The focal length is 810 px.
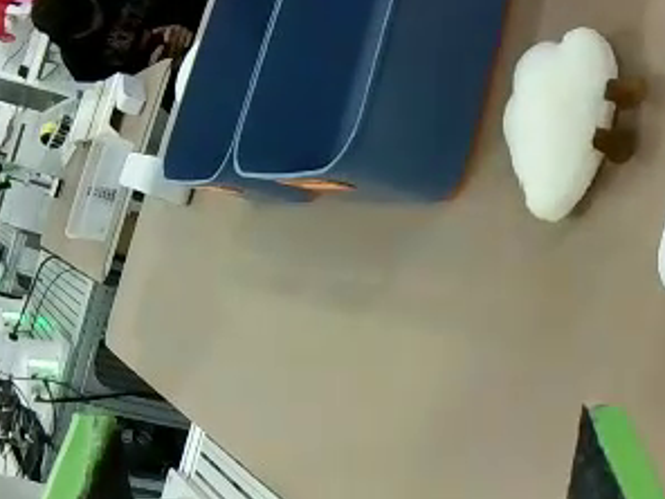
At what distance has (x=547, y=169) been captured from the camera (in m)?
0.430

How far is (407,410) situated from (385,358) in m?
0.048

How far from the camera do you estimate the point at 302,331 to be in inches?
26.87

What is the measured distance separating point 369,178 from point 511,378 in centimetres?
15.5

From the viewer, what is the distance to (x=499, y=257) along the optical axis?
49.3 cm

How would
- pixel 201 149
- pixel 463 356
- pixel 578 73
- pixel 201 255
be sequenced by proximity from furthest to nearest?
pixel 201 255, pixel 201 149, pixel 463 356, pixel 578 73

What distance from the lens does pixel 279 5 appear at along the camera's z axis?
0.662 meters

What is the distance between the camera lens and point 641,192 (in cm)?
40.7

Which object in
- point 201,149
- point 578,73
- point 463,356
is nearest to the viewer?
point 578,73

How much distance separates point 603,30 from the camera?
459 mm

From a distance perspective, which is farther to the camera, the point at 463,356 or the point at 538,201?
the point at 463,356

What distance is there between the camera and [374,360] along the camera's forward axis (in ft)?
1.901

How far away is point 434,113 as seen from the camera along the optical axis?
0.515 meters

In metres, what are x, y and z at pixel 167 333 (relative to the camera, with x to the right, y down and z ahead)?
(-0.200, 0.104, 0.973)

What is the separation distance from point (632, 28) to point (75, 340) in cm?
186.2

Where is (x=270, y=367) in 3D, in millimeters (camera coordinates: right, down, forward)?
(-54, 104, 712)

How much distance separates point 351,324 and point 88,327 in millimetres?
1582

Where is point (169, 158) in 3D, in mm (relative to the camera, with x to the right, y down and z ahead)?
(-170, -94, 832)

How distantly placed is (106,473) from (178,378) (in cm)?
78.6

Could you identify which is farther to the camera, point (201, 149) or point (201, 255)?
point (201, 255)

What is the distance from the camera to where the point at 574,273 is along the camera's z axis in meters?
0.436

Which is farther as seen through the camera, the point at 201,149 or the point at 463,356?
the point at 201,149
